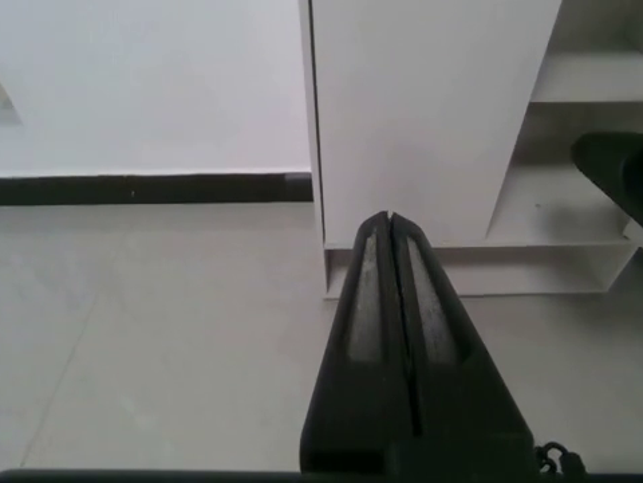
In terms of distance to the camera, between the surface at 180,69 and the surface at 642,122 the larger belongs to the surface at 180,69.
The camera is separated from the surface at 579,201 by 0.634m.
The range from the camera to the surface at 248,130 is 0.738m.
